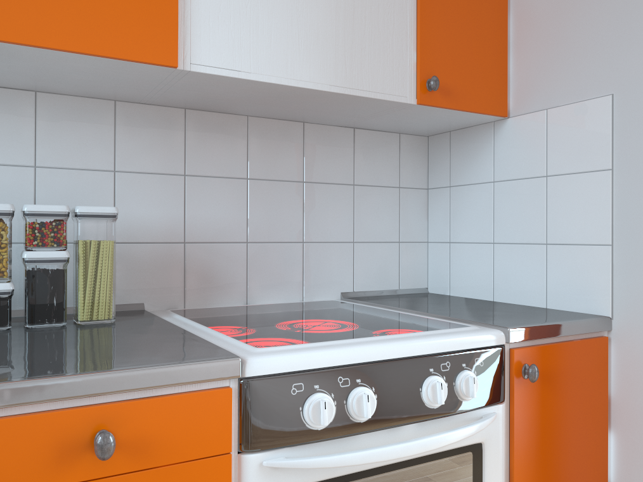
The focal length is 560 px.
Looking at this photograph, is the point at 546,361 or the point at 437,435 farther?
the point at 546,361

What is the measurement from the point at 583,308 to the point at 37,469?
4.22ft

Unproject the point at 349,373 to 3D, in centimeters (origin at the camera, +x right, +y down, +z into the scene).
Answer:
(5, 24, 101)

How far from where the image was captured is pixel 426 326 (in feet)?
4.07

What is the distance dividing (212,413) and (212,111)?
3.13 ft

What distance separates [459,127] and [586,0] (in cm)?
50

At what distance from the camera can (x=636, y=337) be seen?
1.36 metres

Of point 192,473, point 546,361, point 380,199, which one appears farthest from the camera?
point 380,199

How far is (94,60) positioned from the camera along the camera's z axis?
1.11m

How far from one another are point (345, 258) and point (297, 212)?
23 cm

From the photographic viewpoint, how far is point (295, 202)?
172 cm

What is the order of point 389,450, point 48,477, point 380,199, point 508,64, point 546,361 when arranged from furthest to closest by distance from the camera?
1. point 380,199
2. point 508,64
3. point 546,361
4. point 389,450
5. point 48,477

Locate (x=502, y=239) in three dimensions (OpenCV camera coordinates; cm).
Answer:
(54, -1, 170)

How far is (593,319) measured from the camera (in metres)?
1.38

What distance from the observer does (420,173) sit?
1966mm

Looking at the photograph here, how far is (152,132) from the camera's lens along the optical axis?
1492 mm

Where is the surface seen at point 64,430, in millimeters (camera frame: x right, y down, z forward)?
(-357, 264, 774)

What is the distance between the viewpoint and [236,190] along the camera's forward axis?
1.62 meters

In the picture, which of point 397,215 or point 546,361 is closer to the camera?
point 546,361

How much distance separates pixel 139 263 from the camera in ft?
4.85

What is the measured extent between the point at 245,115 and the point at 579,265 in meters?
1.00

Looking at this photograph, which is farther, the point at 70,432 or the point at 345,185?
the point at 345,185

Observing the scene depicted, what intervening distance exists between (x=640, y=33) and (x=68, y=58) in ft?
4.22
